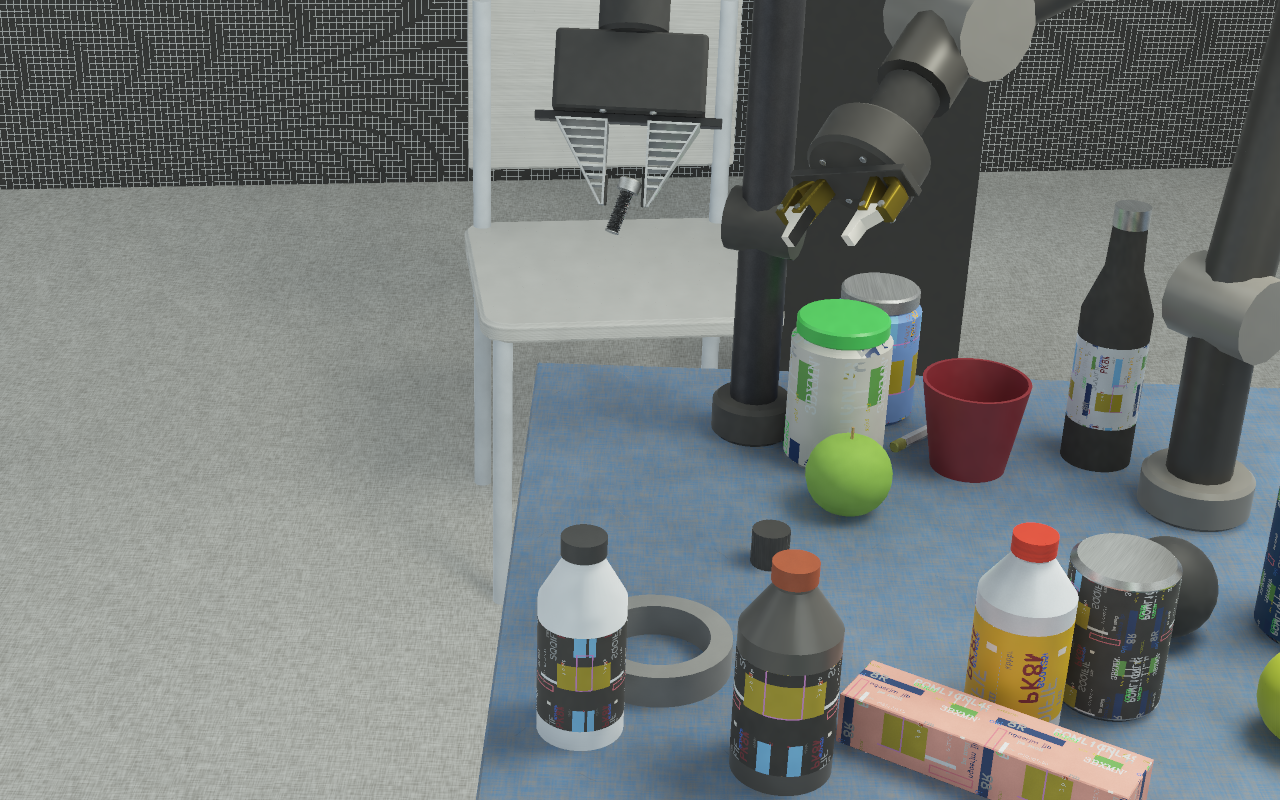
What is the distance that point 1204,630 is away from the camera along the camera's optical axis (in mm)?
1390

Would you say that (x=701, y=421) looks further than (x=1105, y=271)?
Yes

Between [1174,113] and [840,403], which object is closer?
[840,403]

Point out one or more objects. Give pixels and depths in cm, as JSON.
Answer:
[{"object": "cap", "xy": [768, 542], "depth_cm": 143.5}]

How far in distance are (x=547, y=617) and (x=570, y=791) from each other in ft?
0.363

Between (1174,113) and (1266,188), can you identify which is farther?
(1174,113)

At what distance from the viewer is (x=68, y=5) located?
424.3 cm

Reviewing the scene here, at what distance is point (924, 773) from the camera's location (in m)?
1.219

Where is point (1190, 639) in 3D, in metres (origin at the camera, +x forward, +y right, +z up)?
(1.378, 0.403, -0.176)

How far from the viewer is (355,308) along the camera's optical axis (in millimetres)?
3834

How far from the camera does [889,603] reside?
140.9 cm

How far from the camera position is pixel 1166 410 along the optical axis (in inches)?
68.14

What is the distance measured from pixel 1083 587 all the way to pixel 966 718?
0.123 meters

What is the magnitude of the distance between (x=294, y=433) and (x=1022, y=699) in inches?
88.86

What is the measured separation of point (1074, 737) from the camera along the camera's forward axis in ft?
3.925

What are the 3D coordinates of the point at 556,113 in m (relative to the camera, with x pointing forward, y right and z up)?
(1.269, -0.056, 0.193)

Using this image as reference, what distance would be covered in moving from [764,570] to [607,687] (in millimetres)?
264

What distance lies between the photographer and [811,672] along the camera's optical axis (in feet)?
3.794
